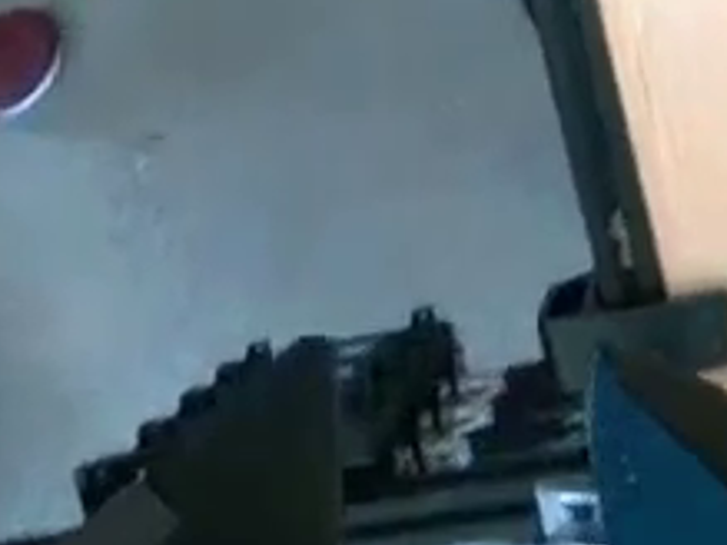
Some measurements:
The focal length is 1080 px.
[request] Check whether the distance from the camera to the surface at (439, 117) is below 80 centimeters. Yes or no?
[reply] no
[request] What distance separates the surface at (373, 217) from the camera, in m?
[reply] It's roughly 1.159 meters from the lens.
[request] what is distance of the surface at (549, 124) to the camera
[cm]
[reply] Approximately 109.4 centimeters.
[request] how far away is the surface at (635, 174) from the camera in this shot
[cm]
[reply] About 34.2 centimeters.
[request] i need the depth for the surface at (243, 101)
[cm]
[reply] Roughly 117.1 centimeters from the viewpoint.
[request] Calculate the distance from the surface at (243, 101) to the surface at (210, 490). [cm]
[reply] Best guess: 112.3 centimeters.
